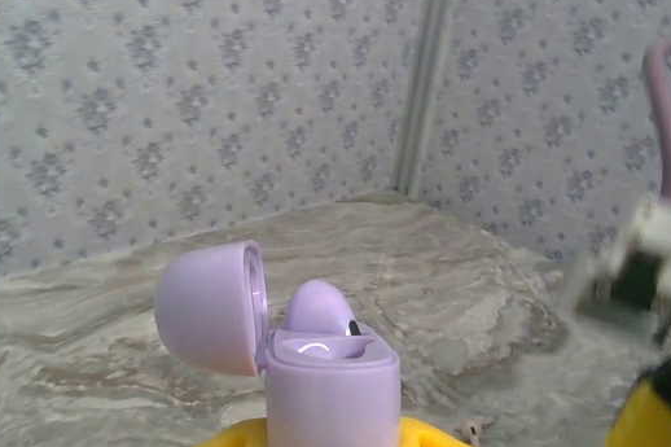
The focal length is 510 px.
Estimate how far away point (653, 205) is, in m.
0.181
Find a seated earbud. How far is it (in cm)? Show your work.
Location: (319, 309)
Edge pixels: (288, 304), (350, 309)
Size in the image = sqrt((350 - 288)^2 + (309 - 304)^2) = 62 px
Physical size ≈ 1.2 cm
Distance = focal length * physical size / size in the image = 510 * 1.2 / 62 = 9.9 cm
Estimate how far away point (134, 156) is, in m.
0.602
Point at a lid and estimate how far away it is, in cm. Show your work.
Location: (209, 302)
Edge pixels: (211, 248), (211, 369)
Size in the image = 369 - 248 = 121 px
Physical size ≈ 1.9 cm
Distance = focal length * physical size / size in the image = 510 * 1.9 / 121 = 8.0 cm
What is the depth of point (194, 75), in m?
0.612
